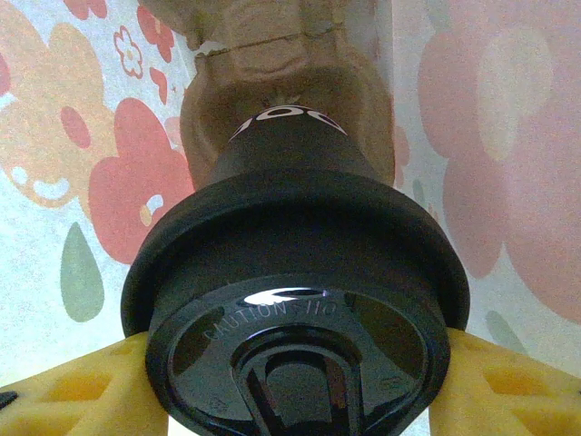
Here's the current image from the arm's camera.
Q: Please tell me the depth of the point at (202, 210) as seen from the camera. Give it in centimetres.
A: Approximately 7.1 cm
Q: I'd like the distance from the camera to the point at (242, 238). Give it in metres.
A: Approximately 0.070 m
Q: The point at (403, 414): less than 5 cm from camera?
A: No
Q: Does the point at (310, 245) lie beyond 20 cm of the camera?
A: No
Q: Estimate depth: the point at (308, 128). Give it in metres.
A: Approximately 0.117 m
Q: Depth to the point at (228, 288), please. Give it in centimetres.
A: Approximately 6.4 cm
